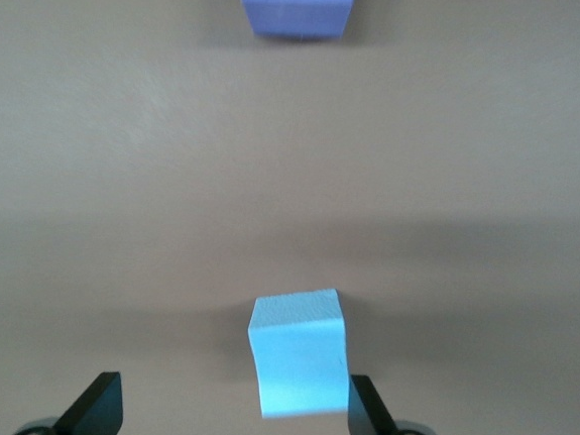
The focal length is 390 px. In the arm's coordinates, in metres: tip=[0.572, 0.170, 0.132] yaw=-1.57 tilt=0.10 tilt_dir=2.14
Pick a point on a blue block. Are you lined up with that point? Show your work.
Blue block: at (297, 330)
Going straight down, the gripper lands at: (263, 290)
Offset right in the image: about 0.024 m
Offset up in the image: about -0.005 m
Image right, in the arm's axes = (cos(yaw), sin(yaw)) = (cos(-1.57), sin(-1.57)) = (0.001, -1.000)
Image up, in the arm's axes = (-sin(yaw), cos(yaw)) = (1.000, 0.001)
Move = offset right * image right + offset up * image up = 0.024 * (0.001, -1.000) + (-0.005) * (1.000, 0.001) = (-0.005, -0.024) m
New position = tip + move = (0.572, 0.170) + (-0.005, -0.024) = (0.567, 0.146) m
Distance to move = sqrt((-0.005)^2 + (-0.024)^2) = 0.025 m
Lined up (within 0.02 m)? 0.025 >= 0.02, so no
